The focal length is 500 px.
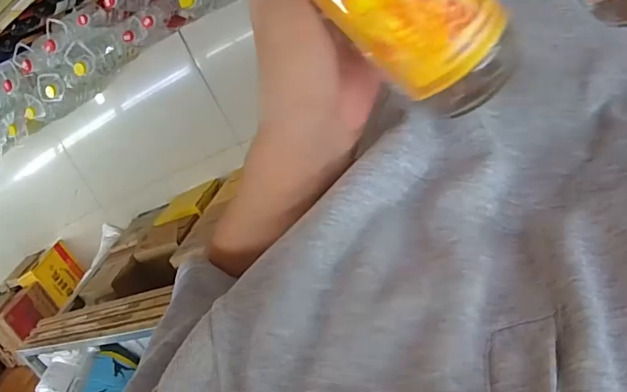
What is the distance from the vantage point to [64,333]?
137.1cm

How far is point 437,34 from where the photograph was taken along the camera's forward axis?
19.0 centimetres

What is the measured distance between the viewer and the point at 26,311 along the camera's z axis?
6.670 feet

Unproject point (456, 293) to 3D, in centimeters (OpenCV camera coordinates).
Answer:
(5.7, 4.0, 19.4)

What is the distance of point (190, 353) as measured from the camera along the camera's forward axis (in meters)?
0.23

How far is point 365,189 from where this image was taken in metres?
0.25

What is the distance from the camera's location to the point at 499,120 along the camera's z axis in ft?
0.89

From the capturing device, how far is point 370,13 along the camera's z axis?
190 millimetres

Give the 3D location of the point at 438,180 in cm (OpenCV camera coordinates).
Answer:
(6.5, -0.8, 25.3)

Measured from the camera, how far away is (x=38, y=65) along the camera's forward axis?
150.2cm

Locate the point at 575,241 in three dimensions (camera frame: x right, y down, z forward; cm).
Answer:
(11.1, 2.1, 19.1)

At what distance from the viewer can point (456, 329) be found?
0.18 metres
